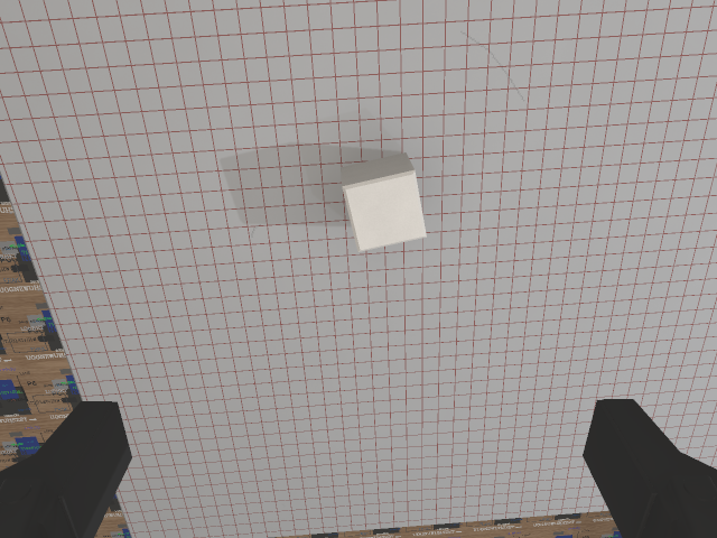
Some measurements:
For this image, is the camera closer to the point at x=454, y=436 or not, when compared with the cube @ x=383, y=202?
Answer:
no
What's the camera depth reading for the point at x=557, y=193?
Answer:
roughly 30.1cm
Please report the distance between the lens and the point at x=469, y=473.
Answer:
roughly 39.5cm
Quick one: depth of the point at x=40, y=428?
Answer:
roughly 121.8cm
Any idea how far the cube @ x=383, y=202 is from the point at x=111, y=275?
Answer:
roughly 16.6cm
How do the point at x=149, y=27 and the point at x=111, y=275 compare, which is closer to the camera?
Answer:
the point at x=149, y=27
